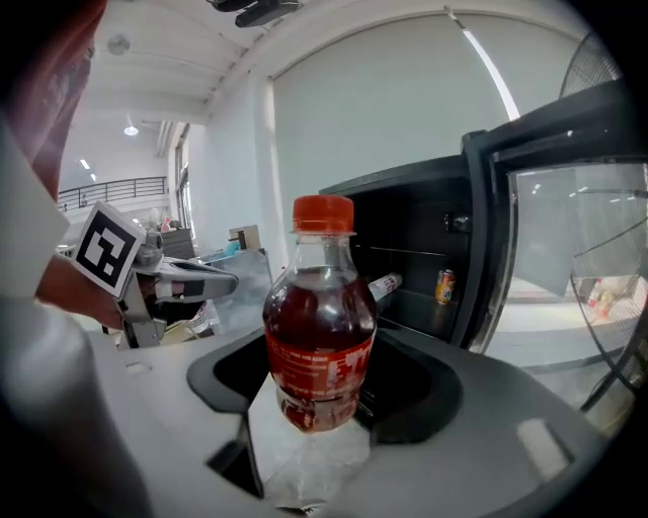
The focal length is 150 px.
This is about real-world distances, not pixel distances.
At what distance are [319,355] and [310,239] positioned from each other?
4.8 cm

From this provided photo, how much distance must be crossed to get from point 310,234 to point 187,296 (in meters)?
0.170

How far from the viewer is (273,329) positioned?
62 millimetres

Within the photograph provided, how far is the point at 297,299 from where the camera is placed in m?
0.062

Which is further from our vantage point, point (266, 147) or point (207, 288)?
point (266, 147)

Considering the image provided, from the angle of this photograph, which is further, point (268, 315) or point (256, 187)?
point (256, 187)

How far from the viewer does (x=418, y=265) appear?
1.725 ft

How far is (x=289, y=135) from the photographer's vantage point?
3.675 feet

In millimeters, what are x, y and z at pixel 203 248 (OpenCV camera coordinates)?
(-2085, -99, 2278)

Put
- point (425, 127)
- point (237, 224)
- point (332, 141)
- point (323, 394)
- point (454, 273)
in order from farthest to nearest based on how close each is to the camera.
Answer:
point (237, 224) > point (332, 141) > point (425, 127) > point (454, 273) > point (323, 394)

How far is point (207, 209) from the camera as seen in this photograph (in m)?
1.866

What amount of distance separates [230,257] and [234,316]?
0.441 meters

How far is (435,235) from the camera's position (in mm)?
463

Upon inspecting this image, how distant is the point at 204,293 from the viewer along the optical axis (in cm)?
15.0

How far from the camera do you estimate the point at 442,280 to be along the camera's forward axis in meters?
0.414

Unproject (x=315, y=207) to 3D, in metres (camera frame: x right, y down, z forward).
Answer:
(-0.003, -0.019, 0.061)

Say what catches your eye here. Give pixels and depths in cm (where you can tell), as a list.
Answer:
- soda bottle (319, 335): 5.5 cm
- open black fridge (424, 253): 50.1 cm
- fridge door (567, 218)

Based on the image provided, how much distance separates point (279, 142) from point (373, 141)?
85.4cm
